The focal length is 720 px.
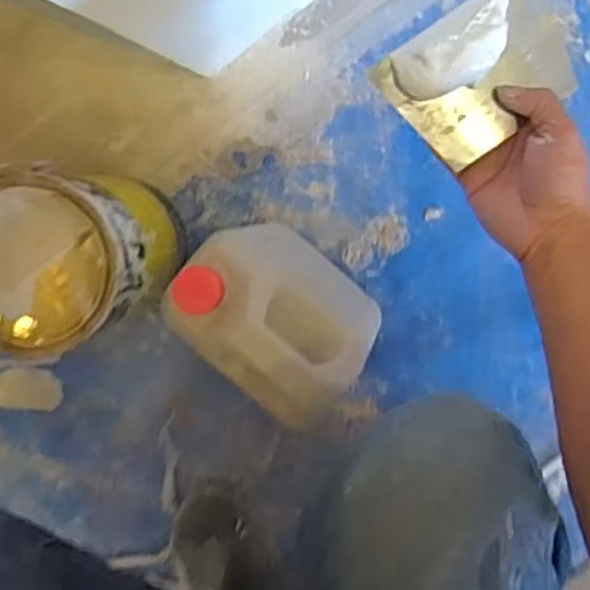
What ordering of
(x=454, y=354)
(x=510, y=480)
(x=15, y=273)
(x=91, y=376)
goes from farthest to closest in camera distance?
(x=91, y=376), (x=454, y=354), (x=15, y=273), (x=510, y=480)

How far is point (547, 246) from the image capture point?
0.481 metres

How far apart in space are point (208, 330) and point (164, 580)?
0.399 meters

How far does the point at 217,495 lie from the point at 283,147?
1.335 feet

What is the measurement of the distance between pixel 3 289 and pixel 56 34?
1.097 ft

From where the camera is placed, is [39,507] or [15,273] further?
[39,507]

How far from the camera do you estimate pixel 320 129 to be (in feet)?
2.633

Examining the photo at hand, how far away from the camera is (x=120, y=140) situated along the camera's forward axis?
0.855 metres

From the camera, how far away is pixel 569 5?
74.0 cm

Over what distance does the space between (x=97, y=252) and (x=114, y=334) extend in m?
0.233

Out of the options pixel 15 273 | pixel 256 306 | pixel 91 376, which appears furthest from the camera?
pixel 91 376

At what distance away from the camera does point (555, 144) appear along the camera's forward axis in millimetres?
479

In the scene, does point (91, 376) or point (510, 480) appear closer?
point (510, 480)

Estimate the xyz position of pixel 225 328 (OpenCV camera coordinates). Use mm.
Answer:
(-57, 27, 620)

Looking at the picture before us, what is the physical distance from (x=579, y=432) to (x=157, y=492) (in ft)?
1.983

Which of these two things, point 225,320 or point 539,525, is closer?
point 539,525

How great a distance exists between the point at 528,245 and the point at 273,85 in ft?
1.343

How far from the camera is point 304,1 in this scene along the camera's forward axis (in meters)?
0.788

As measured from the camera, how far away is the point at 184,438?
0.881 metres

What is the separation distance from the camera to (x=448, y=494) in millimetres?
371

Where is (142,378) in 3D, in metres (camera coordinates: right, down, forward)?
(-0.175, 0.096, 0.879)

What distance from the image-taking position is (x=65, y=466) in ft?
2.983

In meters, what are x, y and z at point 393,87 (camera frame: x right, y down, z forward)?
(0.071, -0.149, 0.509)
